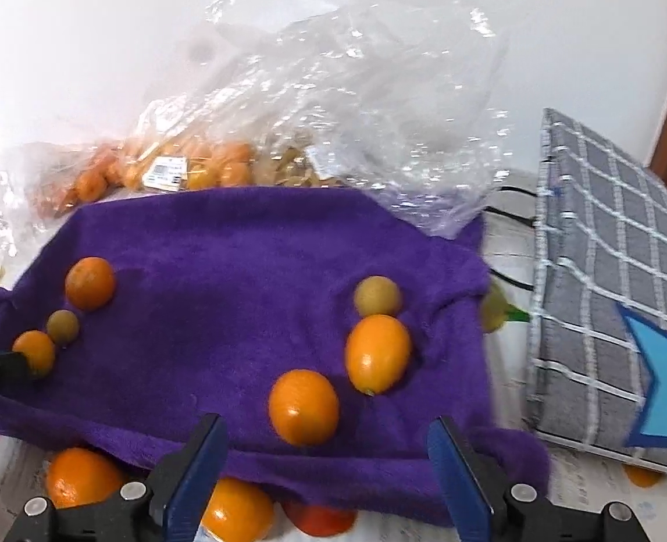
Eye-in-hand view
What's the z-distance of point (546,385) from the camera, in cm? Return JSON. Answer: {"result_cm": 15.7}
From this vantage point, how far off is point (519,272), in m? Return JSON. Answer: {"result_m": 0.257}
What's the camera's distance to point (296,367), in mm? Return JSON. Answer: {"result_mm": 190}
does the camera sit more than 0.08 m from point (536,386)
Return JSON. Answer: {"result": true}
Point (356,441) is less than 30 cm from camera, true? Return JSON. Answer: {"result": true}
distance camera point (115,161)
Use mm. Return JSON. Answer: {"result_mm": 383}
